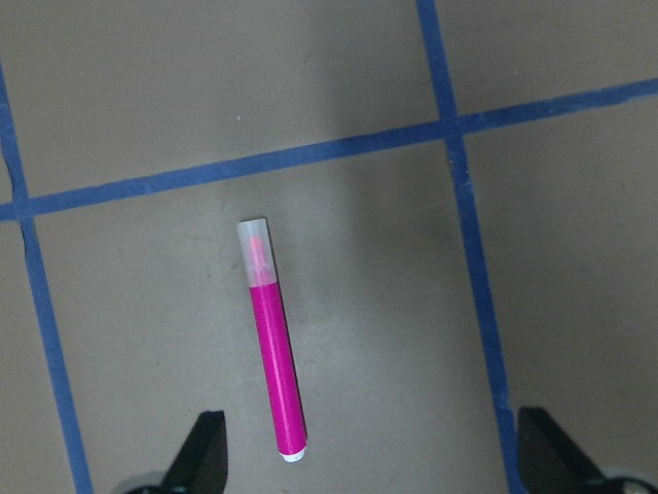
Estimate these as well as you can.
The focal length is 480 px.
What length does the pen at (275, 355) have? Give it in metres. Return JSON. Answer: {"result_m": 0.136}
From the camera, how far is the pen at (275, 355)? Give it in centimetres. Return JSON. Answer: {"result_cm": 25.6}
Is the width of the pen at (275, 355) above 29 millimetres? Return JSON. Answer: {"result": false}
